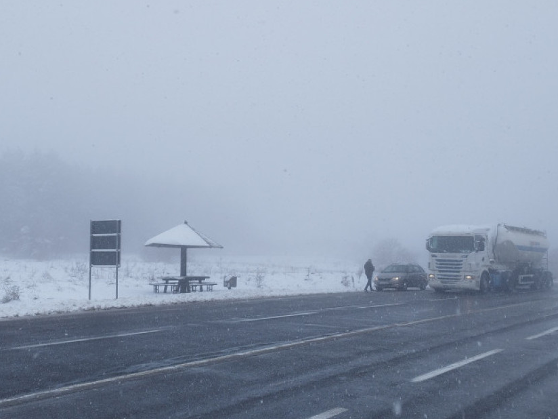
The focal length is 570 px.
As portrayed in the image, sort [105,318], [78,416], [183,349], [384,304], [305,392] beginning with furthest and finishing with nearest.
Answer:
[384,304], [105,318], [183,349], [305,392], [78,416]

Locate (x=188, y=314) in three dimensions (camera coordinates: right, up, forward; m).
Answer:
(-2.69, -3.12, 16.94)

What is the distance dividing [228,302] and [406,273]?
1460 cm

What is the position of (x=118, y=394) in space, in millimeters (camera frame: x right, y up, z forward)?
(-1886, -2183, 6687)

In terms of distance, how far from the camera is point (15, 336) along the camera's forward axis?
1167cm

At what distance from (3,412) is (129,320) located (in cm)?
933

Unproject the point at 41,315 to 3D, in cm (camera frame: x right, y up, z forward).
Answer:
(-689, -308, 1647)

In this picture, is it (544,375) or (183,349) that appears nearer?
(544,375)

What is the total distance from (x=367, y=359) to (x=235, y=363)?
2.17 meters

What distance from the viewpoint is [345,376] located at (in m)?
7.92

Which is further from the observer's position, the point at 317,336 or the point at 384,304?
the point at 384,304

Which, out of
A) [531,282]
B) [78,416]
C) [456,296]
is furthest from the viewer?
[531,282]

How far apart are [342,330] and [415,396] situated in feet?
20.2

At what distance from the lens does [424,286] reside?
35046 millimetres

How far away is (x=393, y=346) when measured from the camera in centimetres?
1073

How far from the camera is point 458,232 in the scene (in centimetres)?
3017

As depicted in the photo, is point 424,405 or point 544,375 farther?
point 544,375

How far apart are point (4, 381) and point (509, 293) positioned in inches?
1141

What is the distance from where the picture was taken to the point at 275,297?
2493cm

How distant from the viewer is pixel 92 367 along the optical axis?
827 centimetres

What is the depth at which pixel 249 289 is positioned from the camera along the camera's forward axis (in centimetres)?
2797

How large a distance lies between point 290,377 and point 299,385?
0.51 metres

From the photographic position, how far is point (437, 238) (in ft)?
100
